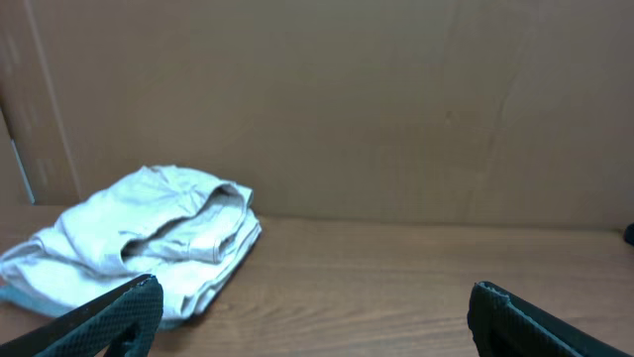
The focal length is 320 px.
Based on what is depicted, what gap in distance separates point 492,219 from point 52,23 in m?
0.900

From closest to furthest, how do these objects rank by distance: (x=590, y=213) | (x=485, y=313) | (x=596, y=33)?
(x=485, y=313) → (x=596, y=33) → (x=590, y=213)

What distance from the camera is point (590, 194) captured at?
684mm

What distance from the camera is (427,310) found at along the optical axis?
45.4 cm

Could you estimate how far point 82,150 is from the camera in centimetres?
61.2

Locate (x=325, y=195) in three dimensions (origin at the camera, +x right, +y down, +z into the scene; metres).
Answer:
(0.015, 0.034, 0.659)

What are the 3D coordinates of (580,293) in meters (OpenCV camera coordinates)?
(0.423, 0.184, 0.515)

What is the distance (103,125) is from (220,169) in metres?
0.224

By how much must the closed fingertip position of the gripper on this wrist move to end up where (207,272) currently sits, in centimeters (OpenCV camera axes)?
(-14.4, 8.8, 32.5)

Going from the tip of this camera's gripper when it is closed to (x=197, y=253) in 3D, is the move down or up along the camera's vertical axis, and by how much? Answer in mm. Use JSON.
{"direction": "down", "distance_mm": 65}

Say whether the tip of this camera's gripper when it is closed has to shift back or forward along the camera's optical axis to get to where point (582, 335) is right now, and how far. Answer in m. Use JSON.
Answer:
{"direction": "back", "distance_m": 0.033}

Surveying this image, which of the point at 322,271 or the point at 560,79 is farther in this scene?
the point at 560,79

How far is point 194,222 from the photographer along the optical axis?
485 mm

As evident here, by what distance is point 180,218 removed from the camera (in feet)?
1.571

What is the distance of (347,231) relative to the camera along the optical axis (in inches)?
25.34

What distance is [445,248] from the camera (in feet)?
2.005

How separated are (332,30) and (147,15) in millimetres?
297

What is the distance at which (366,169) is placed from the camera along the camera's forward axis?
0.634 metres

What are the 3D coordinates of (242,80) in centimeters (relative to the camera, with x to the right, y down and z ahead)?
(-13.1, -17.0, 55.5)

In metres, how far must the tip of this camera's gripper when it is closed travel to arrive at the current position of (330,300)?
0.392

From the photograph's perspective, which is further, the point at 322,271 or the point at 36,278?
the point at 322,271

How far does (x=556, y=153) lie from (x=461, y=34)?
1.059ft

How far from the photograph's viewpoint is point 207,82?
1.825 ft

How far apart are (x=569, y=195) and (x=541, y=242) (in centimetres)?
12.4

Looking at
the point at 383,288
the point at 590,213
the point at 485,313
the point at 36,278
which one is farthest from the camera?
the point at 590,213

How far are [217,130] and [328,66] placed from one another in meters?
0.232
